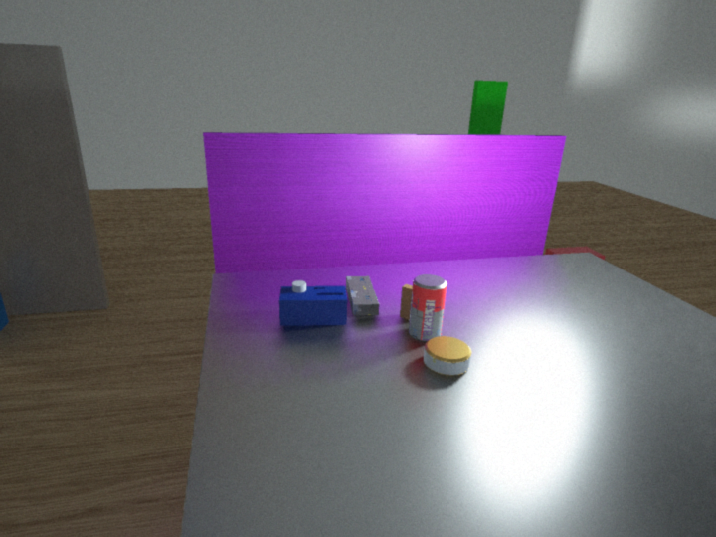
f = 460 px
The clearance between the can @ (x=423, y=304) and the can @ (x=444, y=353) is 3.1 centimetres.
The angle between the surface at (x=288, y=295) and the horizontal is 2°.
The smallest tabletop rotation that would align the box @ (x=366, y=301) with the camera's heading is 8°.
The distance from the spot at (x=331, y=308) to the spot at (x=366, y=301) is 9.5 centimetres.
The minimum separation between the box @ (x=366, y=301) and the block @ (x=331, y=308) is 1.5 centimetres.
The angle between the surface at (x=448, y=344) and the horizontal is 0°.
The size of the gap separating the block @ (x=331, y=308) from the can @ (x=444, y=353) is 18.7 centimetres.
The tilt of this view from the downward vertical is 67°.
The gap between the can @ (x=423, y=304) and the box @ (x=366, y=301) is 8.6 centimetres.
